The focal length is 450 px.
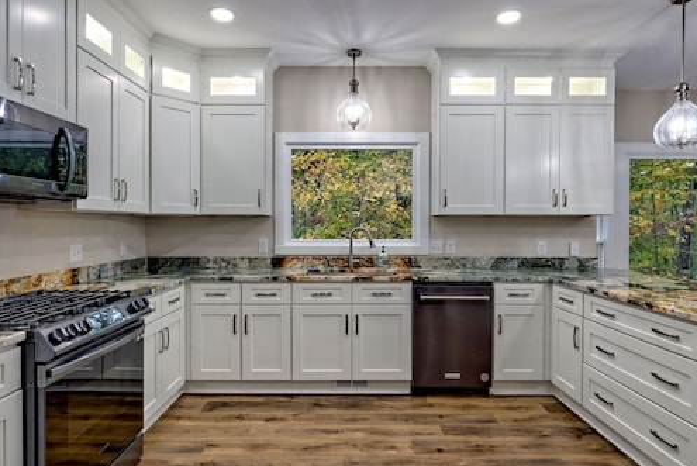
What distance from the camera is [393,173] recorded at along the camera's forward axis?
3.91 metres

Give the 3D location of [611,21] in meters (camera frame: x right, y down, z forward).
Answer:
(1.74, -1.39, 2.95)

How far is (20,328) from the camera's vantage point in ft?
5.13

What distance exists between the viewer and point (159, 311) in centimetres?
276

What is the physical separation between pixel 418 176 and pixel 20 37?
111 inches

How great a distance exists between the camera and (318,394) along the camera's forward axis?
3.30 m

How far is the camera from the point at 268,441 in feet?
8.53

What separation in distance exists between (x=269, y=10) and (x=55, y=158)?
1.58 meters

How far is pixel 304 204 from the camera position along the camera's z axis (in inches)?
154

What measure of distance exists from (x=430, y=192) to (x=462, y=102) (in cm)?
78

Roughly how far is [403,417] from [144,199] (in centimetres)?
233

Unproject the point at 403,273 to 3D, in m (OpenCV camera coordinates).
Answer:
(0.42, 0.31, 3.44)

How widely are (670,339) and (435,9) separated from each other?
226 cm

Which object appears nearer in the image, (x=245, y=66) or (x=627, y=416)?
(x=627, y=416)

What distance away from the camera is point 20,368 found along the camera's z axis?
1.55m

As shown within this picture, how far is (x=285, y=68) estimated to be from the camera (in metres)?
3.85

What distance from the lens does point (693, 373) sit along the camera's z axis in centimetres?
193

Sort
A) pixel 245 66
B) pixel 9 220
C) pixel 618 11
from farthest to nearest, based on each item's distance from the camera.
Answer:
pixel 245 66 > pixel 618 11 > pixel 9 220

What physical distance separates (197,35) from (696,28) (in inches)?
136

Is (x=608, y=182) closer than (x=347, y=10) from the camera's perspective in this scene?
No

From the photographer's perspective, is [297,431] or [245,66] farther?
[245,66]

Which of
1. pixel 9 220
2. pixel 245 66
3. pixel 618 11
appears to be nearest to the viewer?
pixel 9 220

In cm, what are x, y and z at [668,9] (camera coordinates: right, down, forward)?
(197, -138, 275)
